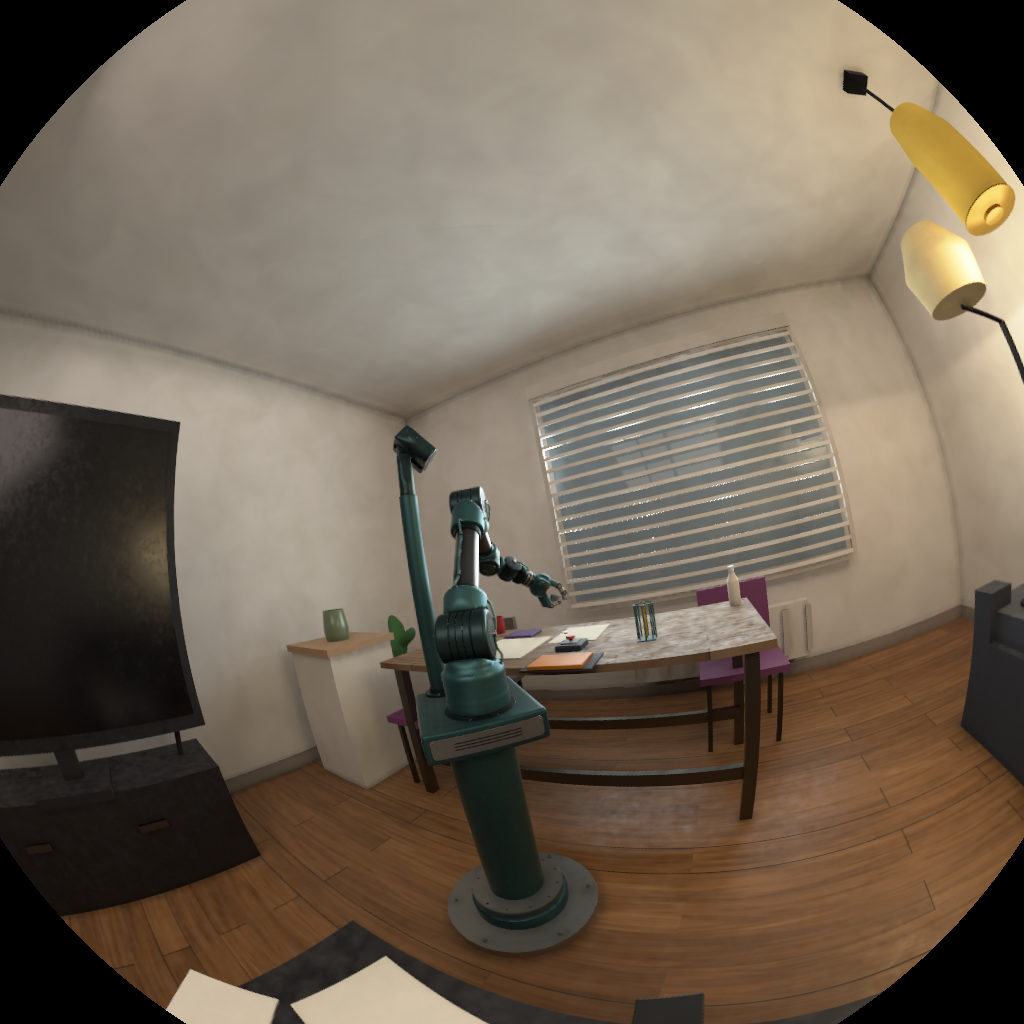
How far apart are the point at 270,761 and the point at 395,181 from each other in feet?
10.187

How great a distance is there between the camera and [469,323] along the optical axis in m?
2.180

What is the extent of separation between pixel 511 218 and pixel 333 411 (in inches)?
80.65

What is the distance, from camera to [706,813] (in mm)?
934

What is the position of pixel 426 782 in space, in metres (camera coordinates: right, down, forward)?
(-0.437, 1.384, 1.480)

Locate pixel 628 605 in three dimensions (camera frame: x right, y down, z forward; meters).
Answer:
(0.774, 0.621, 2.294)

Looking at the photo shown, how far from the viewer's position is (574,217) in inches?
54.27

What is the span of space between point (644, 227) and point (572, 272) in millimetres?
516

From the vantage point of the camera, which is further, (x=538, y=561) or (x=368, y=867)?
(x=538, y=561)

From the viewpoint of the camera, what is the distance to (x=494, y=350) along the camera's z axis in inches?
100.94

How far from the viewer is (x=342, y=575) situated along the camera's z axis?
2.473 m

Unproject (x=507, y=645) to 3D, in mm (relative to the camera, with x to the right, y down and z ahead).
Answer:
(-21, 619, 1621)

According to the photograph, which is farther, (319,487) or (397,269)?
(319,487)

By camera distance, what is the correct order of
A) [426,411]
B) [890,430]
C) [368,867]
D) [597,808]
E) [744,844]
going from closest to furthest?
[744,844], [368,867], [597,808], [890,430], [426,411]

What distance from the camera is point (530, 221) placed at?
4.556ft

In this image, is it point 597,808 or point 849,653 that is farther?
point 849,653

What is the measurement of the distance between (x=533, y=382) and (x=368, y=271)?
1.611 metres

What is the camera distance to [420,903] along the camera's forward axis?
0.692m

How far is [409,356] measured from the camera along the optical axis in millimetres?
2420

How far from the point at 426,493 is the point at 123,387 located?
263.5 cm

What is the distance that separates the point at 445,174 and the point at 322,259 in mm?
738

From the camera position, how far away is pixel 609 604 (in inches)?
92.72

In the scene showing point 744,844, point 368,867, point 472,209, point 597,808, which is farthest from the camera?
point 472,209
